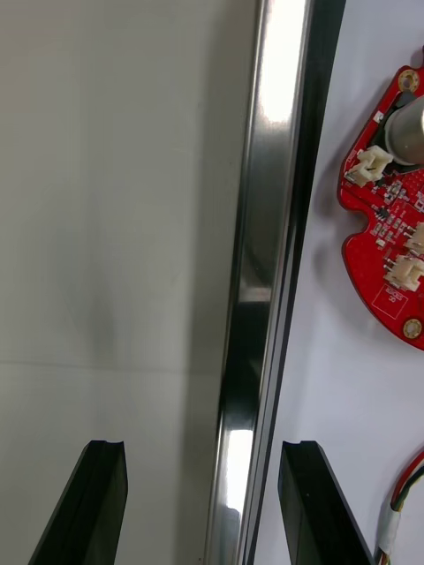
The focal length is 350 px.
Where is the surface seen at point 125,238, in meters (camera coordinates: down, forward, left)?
(-0.014, 0.113, 0.025)

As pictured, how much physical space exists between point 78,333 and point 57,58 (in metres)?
0.085

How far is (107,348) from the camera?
124 mm

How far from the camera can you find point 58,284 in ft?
0.384

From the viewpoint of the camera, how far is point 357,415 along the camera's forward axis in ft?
0.425

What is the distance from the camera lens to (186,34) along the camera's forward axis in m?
0.096

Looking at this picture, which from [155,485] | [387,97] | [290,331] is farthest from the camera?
[155,485]

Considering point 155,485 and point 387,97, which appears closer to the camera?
point 387,97

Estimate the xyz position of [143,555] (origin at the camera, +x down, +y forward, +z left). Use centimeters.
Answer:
(12.3, 15.5, 2.7)

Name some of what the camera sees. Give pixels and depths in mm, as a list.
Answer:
- circuit board [389,256]: 97 mm

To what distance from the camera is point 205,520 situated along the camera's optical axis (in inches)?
5.84

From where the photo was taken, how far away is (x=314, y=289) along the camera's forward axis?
11.4cm

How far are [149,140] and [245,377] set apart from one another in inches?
2.90

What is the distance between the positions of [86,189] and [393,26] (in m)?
0.097

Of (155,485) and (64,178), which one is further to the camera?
(155,485)

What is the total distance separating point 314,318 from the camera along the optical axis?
11.8 cm

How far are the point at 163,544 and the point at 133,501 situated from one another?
2.8 cm

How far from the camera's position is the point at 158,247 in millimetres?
114
